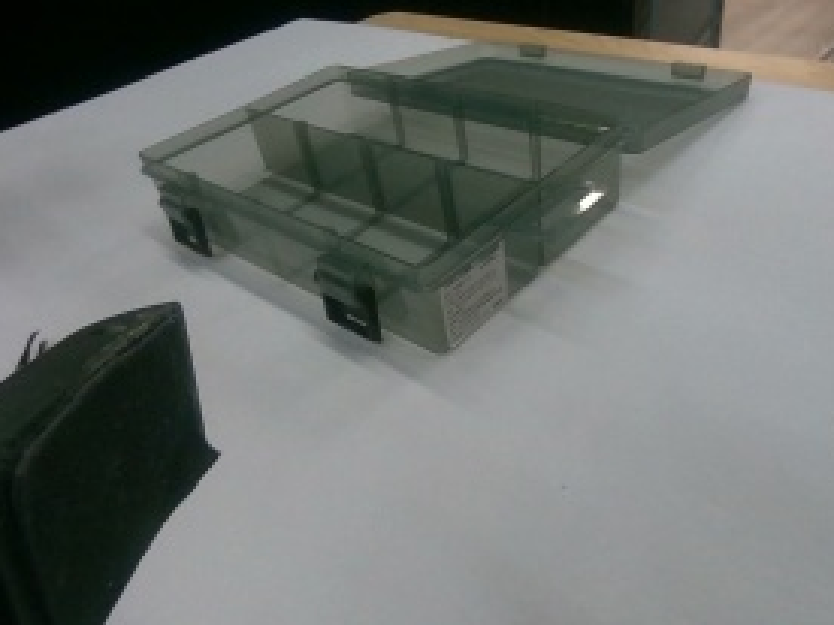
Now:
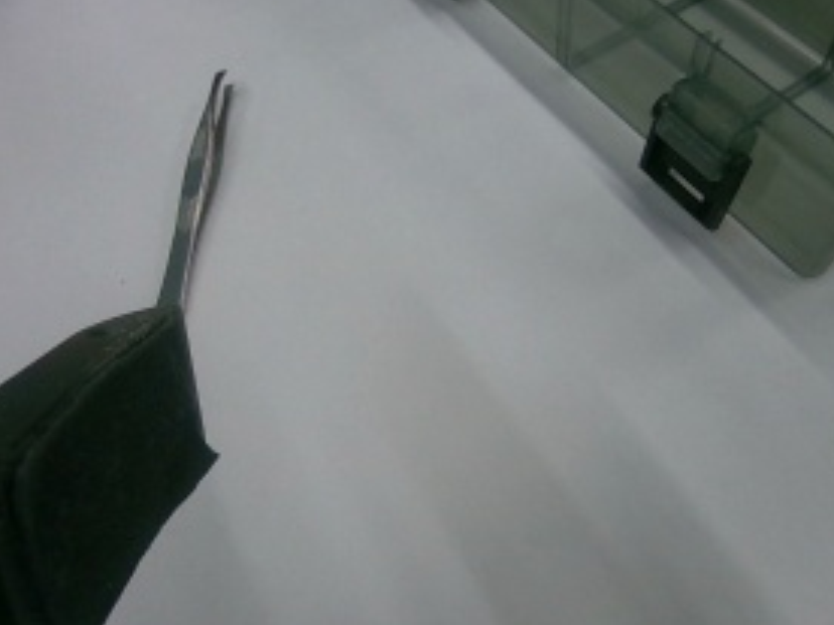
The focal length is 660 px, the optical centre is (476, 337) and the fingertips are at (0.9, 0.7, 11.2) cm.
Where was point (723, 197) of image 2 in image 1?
[370, 317]
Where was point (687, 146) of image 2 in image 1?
[340, 293]
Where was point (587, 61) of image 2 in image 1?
[299, 272]
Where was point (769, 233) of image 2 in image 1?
[415, 335]
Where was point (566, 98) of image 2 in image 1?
[285, 295]
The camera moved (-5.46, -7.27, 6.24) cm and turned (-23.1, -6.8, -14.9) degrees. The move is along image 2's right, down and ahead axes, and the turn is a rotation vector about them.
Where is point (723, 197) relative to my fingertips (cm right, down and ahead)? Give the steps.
In image 1: (370, 317)
Lens distortion: small
Corrected for the turn = (370, 317) rotated by (23.1, 6.8, 14.9) degrees = (489, 16)
Disparity in x = 489 − 723 = -234 px
Pixels from centre = 489 − 476 = 13 px
Depth = (focal length × move right − pixels from centre × move ahead) ÷ disparity = (660 × (-5.46) − 13 × 6.24) ÷ (-234) = (-3603.6 − 81.12) ÷ (-234) = -3684.72 ÷ (-234) = 15.7 cm
Right of the camera = (x − centre x) × depth ÷ focal length = (723 − 476) × 15.7 ÷ 660 = 5.9 cm
Down from the camera = (y − centre y) × depth ÷ focal length = (197 − 337) × 15.7 ÷ 660 = -3.3 cm
Offset = (right, down, depth) − fingertips = (5.9, -3.3, 15.7) − (0.9, 0.7, 11.2) = (5.0, -4.0, 4.5) cm
Between the fingers? no
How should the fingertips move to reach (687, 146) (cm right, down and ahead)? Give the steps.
In image 1: (340, 293)
Lens distortion: small
Corrected for the turn = (340, 293) rotated by (23.1, 6.8, 14.9) degrees = (463, -20)
Disparity in x = 463 − 687 = -224 px
Pixels from centre = 463 − 476 = -13 px
Depth = (focal length × move right − pixels from centre × move ahead) ÷ disparity = (660 × (-5.46) − (-13) × 6.24) ÷ (-224) = (-3603.6 − (-81.12)) ÷ (-224) = -3522.48 ÷ (-224) = 15.7 cm
Right of the camera = (x − centre x) × depth ÷ focal length = (687 − 476) × 15.7 ÷ 660 = 5.0 cm
Down from the camera = (y − centre y) × depth ÷ focal length = (146 − 337) × 15.7 ÷ 660 = -4.5 cm
Offset = (right, down, depth) − fingertips = (5.0, -4.5, 15.7) − (0.9, 0.7, 11.2) = (4.1, -5.2, 4.5) cm
Between the fingers? no
